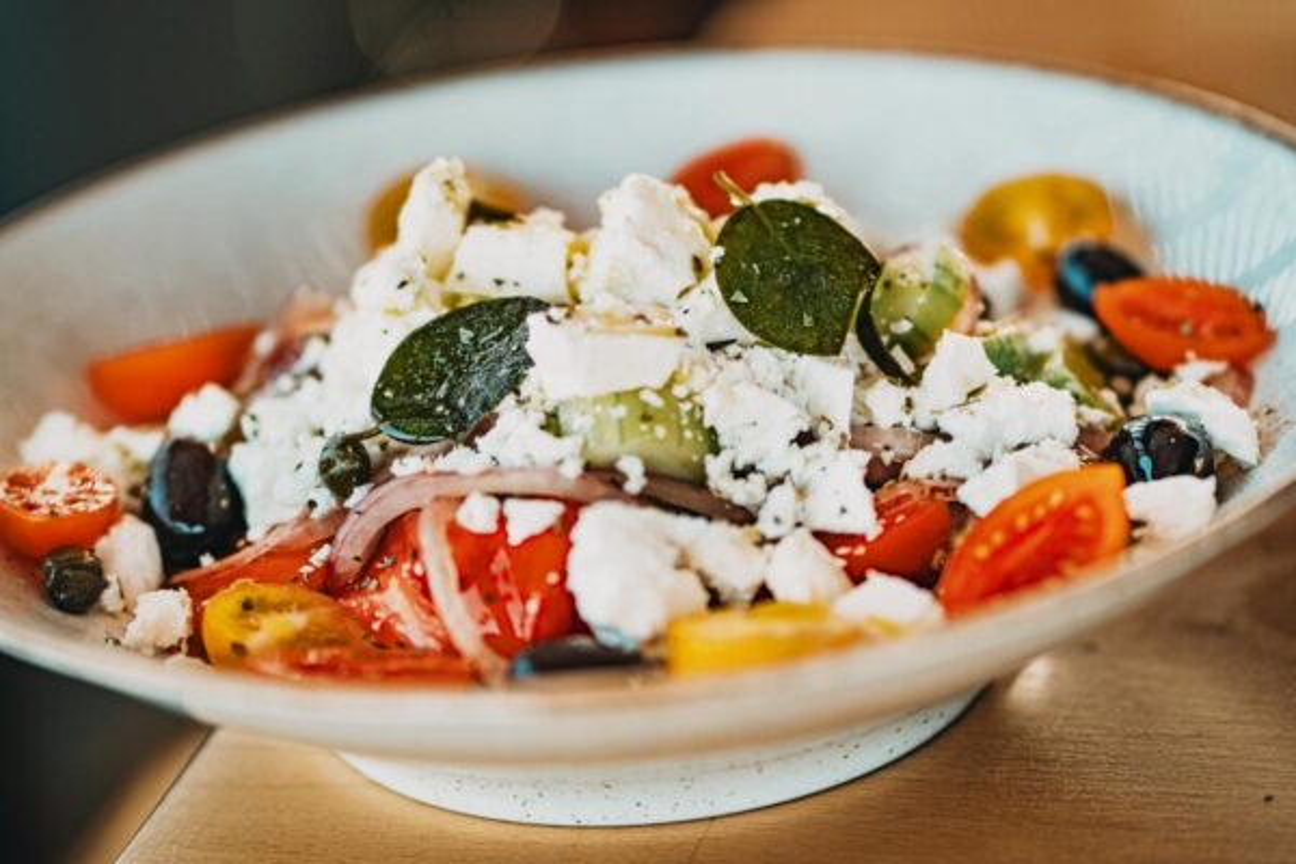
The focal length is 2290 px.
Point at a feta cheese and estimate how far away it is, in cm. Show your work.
Position in the image: (597, 357)
Edge pixels: (528, 353), (679, 361)
Span in pixels = √((679 - 528)² + (361 - 353)²) = 151 px
True span ≈ 2.6 cm
Depth = focal length × true span / span in pixels = 2290 × 2.6 / 151 = 39.4 cm
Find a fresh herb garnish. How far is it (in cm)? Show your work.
Position in the image: (454, 370)
Edge pixels: (381, 426), (543, 301)
Span in pixels = √((543 - 381)² + (426 - 301)²) = 205 px
True span ≈ 3.7 cm
Depth = focal length × true span / span in pixels = 2290 × 3.7 / 205 = 41.3 cm
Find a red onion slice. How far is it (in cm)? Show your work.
Position in the image: (452, 590)
Edge pixels: (424, 508), (484, 679)
Span in pixels = √((484 - 424)² + (679 - 508)²) = 181 px
True span ≈ 3.0 cm
Depth = focal length × true span / span in pixels = 2290 × 3.0 / 181 = 38.0 cm
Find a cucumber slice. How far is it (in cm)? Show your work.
Position in the image: (640, 430)
Edge pixels: (556, 413), (713, 448)
Span in pixels = √((713 - 556)² + (448 - 413)²) = 161 px
True span ≈ 2.8 cm
Depth = focal length × true span / span in pixels = 2290 × 2.8 / 161 = 39.8 cm
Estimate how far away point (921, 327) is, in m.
0.435
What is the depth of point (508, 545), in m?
0.383
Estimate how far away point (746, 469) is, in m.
0.398
